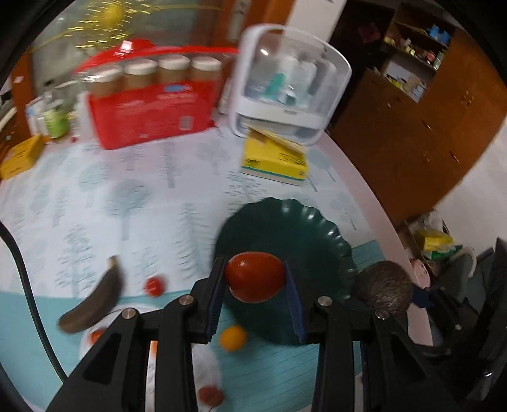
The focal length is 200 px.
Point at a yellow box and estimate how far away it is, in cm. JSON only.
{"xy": [274, 158], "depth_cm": 35.7}
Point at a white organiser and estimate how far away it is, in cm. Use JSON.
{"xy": [285, 86], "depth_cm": 38.0}
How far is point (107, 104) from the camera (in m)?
0.239
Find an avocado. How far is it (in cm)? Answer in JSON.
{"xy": [383, 288], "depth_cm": 10.8}
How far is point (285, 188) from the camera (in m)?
0.391
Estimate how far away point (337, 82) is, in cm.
35.2
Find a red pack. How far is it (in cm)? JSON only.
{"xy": [149, 111], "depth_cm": 30.7}
